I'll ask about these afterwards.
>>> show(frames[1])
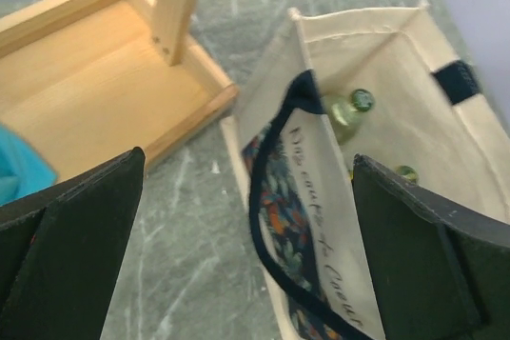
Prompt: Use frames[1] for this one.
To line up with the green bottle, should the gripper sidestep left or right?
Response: right

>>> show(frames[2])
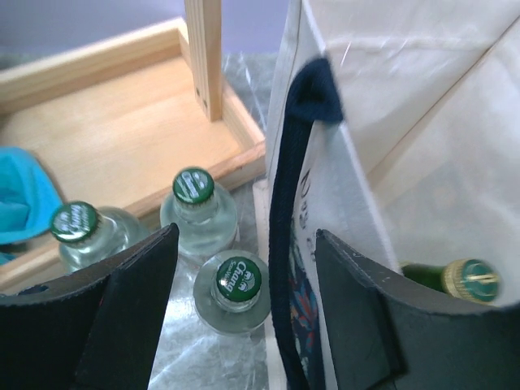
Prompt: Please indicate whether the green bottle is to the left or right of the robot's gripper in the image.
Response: right

